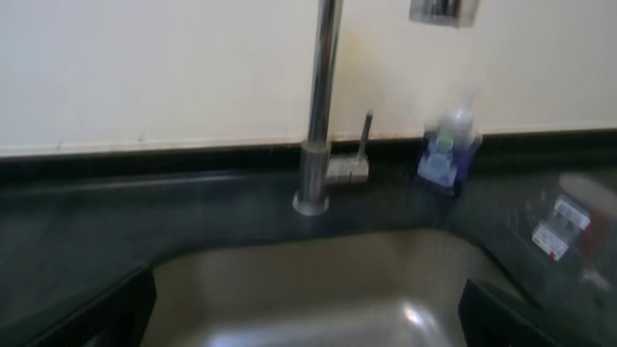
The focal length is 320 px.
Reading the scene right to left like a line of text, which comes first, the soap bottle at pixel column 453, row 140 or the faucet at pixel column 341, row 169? The soap bottle.
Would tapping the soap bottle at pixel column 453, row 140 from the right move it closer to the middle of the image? Yes.
